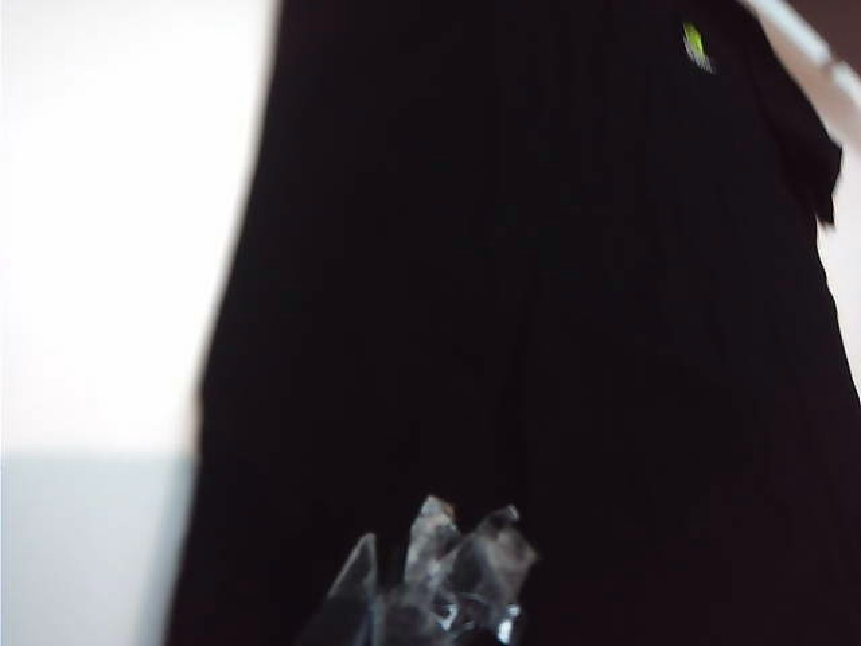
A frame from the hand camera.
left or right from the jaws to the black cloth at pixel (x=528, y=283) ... right
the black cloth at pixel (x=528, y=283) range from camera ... 28.2 cm
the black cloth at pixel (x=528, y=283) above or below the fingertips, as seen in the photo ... above
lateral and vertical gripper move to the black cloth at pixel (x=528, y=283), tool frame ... 4.7 cm right / 4.1 cm down
